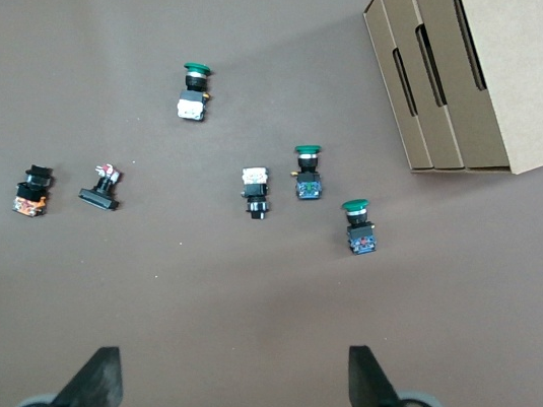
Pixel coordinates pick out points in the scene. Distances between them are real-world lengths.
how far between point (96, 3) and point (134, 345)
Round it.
53 centimetres.
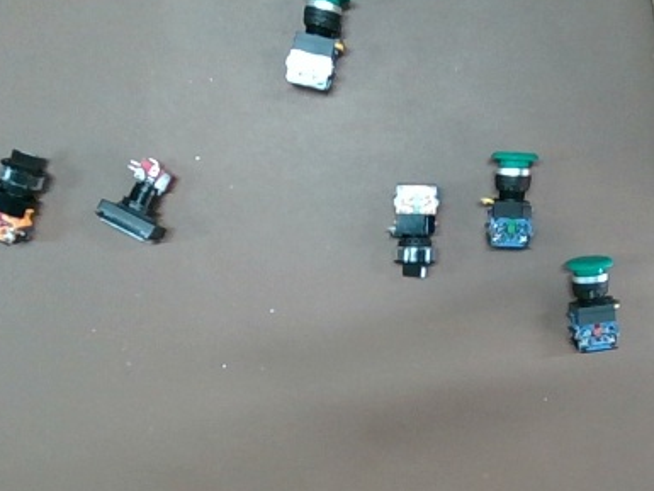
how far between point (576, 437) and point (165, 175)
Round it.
43 centimetres.
